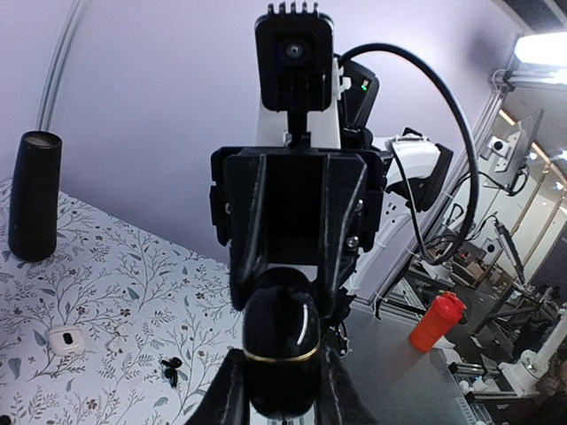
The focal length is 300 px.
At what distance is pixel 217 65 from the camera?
0.592 m

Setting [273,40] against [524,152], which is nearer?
[273,40]

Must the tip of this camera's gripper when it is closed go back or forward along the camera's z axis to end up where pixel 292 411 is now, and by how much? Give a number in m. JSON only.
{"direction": "back", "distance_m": 0.020}

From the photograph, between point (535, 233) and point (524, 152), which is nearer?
point (524, 152)

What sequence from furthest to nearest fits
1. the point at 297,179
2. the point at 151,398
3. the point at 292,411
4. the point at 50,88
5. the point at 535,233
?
the point at 535,233, the point at 50,88, the point at 151,398, the point at 297,179, the point at 292,411

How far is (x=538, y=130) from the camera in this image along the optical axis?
47.9cm

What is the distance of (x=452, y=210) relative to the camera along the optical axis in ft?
2.364

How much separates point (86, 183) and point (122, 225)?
174 mm

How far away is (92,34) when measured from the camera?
1.772 ft

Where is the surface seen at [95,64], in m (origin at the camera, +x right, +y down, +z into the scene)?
(-0.439, -0.342, 0.567)

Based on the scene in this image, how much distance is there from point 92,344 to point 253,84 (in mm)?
572

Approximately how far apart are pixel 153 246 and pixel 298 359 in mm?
628

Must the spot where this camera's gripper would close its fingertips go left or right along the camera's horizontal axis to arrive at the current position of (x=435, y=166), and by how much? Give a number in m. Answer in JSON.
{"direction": "right", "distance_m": 0.249}

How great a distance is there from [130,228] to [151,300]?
225mm

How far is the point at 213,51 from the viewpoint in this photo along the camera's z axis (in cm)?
58.0

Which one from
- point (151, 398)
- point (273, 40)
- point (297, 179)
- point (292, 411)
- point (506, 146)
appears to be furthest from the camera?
point (506, 146)

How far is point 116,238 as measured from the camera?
0.585m

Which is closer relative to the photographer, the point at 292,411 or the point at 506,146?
the point at 292,411

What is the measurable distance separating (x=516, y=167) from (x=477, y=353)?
9.163ft

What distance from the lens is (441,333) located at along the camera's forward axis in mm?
676

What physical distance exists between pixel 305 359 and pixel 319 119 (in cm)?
12.1

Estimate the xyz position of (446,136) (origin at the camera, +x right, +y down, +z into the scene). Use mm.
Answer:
(408, -178, 657)

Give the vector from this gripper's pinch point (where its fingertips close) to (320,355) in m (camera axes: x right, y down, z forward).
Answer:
(0.011, -0.010, -0.015)

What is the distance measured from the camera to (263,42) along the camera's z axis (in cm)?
12.1

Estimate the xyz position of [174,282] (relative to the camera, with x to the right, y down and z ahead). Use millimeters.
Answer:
(-211, 145, 561)

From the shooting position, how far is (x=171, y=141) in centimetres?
64.6

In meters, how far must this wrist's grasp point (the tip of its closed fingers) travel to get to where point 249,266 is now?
0.035
